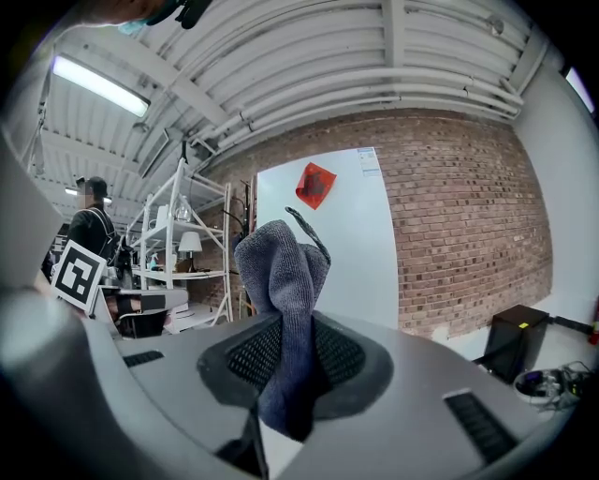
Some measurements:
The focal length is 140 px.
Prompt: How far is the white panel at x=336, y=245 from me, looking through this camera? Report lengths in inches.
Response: about 18.7 in

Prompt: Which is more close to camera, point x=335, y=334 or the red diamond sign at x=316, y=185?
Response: point x=335, y=334

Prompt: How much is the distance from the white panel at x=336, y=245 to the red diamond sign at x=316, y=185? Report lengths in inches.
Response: about 9.2 in

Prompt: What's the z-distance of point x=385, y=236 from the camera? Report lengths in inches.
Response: about 16.8 in

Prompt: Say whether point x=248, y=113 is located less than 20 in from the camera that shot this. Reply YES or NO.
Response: NO

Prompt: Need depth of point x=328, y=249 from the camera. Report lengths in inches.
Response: about 19.0 in

